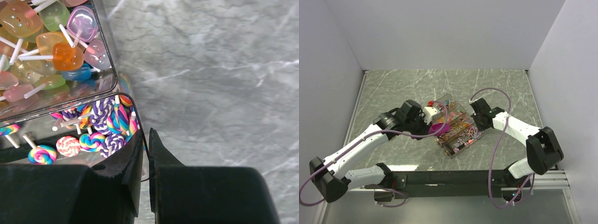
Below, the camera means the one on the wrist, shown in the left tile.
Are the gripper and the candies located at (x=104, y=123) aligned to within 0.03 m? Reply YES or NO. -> NO
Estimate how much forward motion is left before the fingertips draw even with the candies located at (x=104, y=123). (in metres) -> 0.019 m
